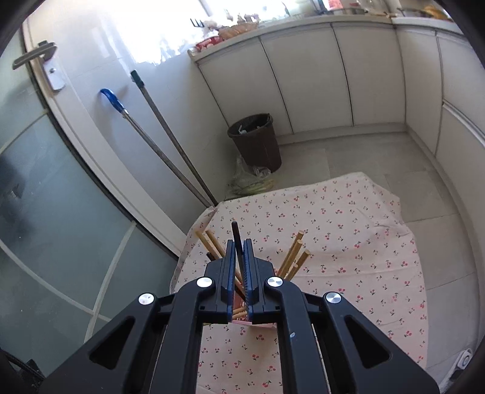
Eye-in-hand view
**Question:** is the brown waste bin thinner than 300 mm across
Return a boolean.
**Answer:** true

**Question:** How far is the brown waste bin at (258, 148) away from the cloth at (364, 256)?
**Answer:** 743 mm

